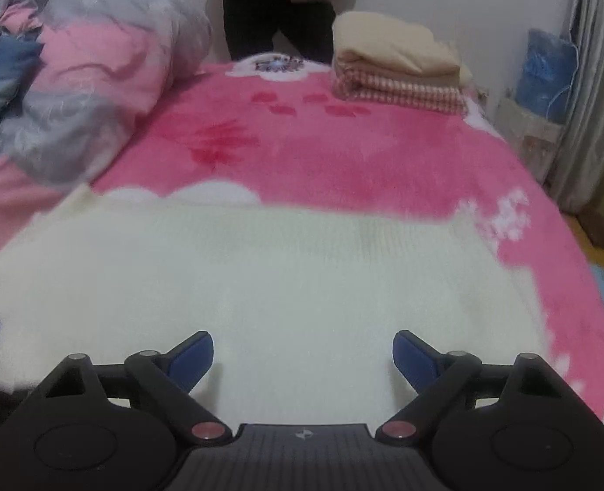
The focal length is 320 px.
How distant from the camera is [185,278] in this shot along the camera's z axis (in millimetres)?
209

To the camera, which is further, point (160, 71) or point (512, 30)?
point (512, 30)

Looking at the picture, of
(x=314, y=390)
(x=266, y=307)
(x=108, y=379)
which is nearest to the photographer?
(x=108, y=379)

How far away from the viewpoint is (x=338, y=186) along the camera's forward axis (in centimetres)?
32.6

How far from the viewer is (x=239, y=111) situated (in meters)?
0.48

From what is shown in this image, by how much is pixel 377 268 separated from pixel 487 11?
1491mm

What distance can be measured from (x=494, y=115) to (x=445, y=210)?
4.736ft

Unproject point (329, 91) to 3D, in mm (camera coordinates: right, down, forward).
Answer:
(49, -283, 554)

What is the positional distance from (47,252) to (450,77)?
2.012 feet

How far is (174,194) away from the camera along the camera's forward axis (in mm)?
322

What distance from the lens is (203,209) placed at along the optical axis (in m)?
0.27

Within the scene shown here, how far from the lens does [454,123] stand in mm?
468

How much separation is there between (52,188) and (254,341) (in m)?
0.29

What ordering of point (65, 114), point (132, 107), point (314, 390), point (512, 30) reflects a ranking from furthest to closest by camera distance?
point (512, 30) > point (132, 107) > point (65, 114) > point (314, 390)

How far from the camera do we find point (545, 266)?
0.24 metres

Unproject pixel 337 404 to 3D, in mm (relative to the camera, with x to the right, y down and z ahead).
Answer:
(18, 81, 154)

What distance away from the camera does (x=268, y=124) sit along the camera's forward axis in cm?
44.3

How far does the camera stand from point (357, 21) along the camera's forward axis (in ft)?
1.71

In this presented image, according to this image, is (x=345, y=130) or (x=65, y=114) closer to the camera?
(x=65, y=114)

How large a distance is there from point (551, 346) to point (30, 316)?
388mm

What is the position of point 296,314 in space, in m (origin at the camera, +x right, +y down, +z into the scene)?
(-0.003, 0.041, 0.194)

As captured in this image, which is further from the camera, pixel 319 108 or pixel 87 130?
pixel 319 108

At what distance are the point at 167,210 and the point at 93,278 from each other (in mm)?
92
